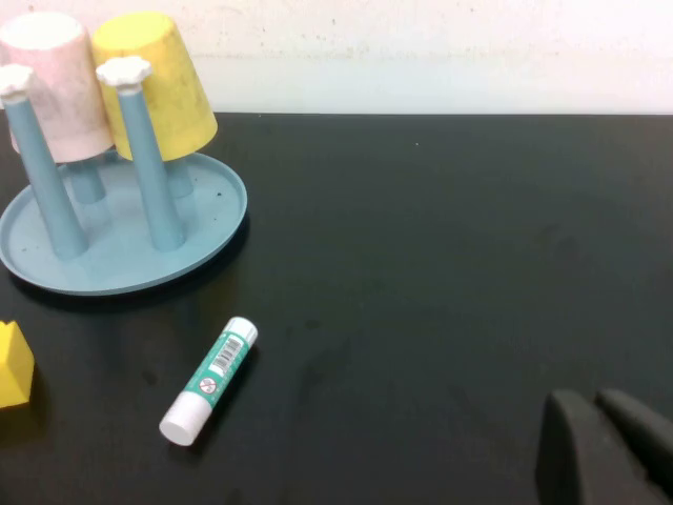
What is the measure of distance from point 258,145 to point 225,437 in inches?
11.95

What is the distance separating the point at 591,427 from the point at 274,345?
0.31 metres

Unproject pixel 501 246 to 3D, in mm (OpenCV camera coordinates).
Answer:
(126, -10, 463)

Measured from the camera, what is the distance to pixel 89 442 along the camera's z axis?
0.34 m

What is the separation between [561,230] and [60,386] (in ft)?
1.17

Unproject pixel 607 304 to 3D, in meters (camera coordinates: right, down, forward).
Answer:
(0.182, 0.029, 0.418)

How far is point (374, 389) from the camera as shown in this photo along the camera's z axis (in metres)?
0.37

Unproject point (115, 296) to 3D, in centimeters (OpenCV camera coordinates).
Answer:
(-14.2, 2.4, 42.7)

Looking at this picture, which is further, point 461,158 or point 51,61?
point 461,158

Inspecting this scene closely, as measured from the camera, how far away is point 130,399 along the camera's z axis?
36.2 cm

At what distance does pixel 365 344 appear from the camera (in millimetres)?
393

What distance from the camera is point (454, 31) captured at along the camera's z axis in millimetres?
585

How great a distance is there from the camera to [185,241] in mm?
464

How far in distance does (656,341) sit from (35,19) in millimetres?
435

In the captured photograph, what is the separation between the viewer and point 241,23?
58.7cm

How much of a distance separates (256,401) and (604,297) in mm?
239

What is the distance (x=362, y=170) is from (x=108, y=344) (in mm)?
256

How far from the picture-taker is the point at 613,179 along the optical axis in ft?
1.73

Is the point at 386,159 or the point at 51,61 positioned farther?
the point at 386,159

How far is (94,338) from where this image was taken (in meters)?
0.40
